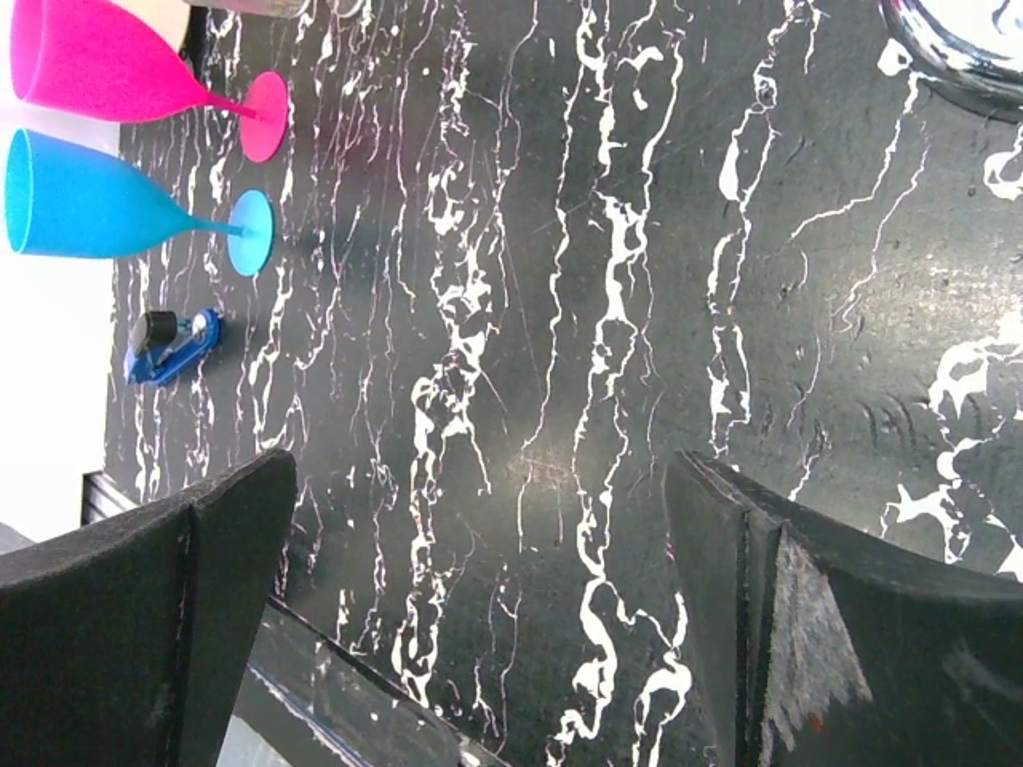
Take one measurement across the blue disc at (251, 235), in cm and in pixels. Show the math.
Real span ≈ 7.4 cm
Edges: (251, 190), (251, 275)
Span in the image = 275 - 190 = 85 px
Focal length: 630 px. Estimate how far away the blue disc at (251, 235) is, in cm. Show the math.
Depth = focal length × real span / span in the image = 630 × 7.4 / 85 = 54.8 cm
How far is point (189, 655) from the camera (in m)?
0.096
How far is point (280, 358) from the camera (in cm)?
51.9
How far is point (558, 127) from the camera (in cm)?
34.1
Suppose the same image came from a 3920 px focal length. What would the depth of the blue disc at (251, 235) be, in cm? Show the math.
Depth = focal length × real span / span in the image = 3920 × 7.4 / 85 = 341.3 cm
